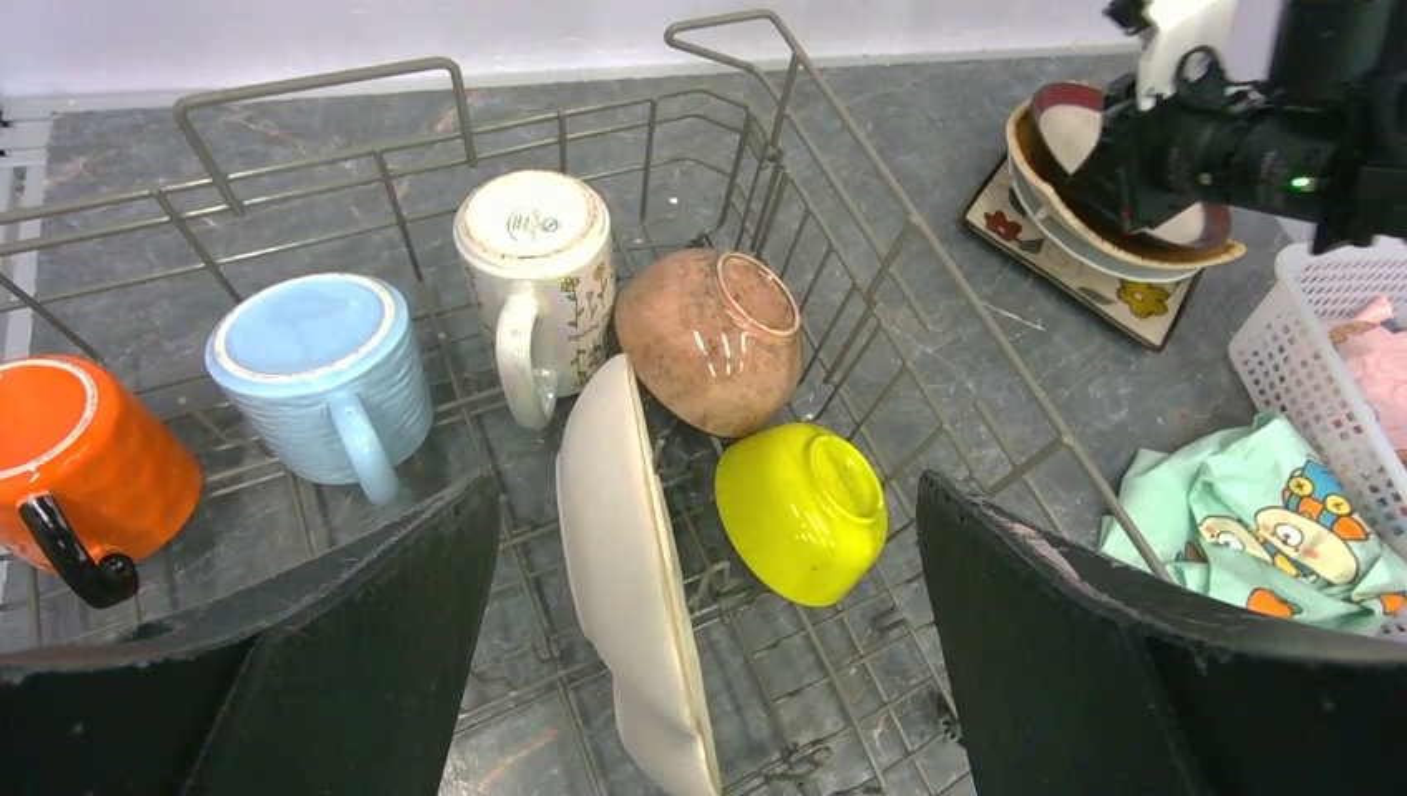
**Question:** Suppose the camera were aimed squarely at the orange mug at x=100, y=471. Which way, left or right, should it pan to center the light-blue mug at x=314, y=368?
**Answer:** Right.

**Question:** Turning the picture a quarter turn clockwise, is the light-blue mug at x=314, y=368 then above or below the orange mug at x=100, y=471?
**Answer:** Below.

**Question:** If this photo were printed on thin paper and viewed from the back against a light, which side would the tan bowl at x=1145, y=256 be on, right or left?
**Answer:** Left.

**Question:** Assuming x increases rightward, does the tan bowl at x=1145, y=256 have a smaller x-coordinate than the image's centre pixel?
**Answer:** No.

